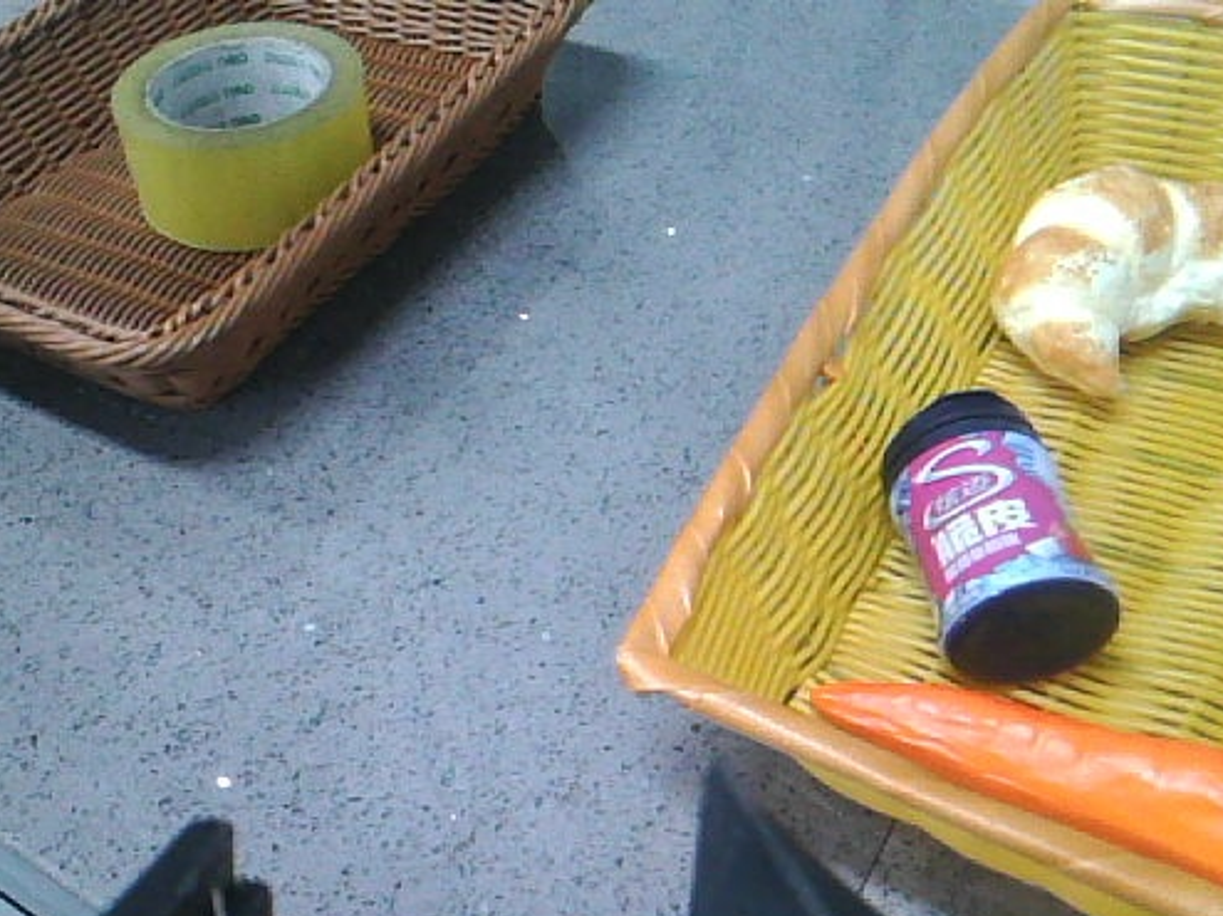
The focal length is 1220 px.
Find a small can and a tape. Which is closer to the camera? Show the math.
Small can: pixel (1026, 600), depth ~ 33.3 cm
Tape: pixel (238, 117), depth ~ 55.2 cm
Compare the depths: 33.3 < 55.2
Closer: small can
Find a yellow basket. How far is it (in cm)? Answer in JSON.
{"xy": [788, 592], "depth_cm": 36.2}
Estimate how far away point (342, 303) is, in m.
0.529
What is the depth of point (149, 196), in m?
0.539
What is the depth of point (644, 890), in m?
0.342
